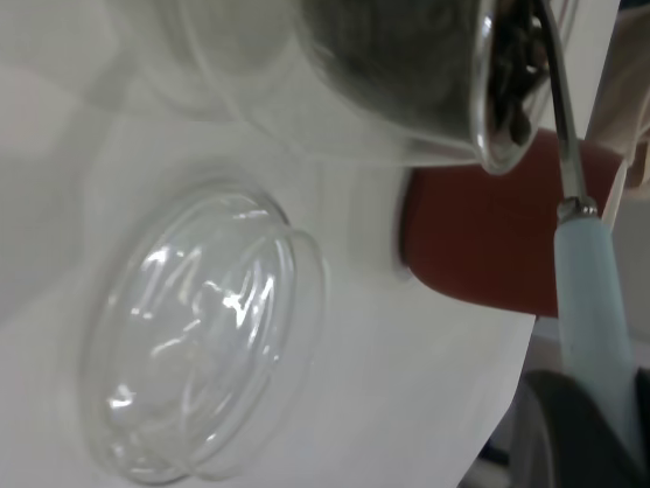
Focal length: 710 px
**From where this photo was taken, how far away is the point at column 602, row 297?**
13.6 cm

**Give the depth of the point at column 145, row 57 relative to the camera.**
16.7 cm

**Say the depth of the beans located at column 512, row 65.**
16.5 cm

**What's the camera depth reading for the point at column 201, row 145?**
19.4 cm

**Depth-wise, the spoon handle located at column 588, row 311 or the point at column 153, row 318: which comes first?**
the spoon handle located at column 588, row 311

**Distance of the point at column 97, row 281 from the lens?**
17.2 cm

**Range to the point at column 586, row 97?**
79.2 cm

